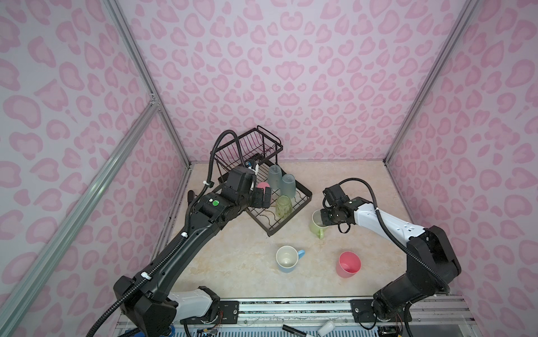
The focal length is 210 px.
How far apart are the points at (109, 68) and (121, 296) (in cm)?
72.8
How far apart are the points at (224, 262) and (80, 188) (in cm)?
54.0
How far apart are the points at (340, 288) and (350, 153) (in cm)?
73.6
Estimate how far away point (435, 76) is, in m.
0.861
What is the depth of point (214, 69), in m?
0.877
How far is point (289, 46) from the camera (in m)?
0.823
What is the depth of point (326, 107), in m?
1.011
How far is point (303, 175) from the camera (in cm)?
117.4
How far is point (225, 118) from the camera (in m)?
1.051
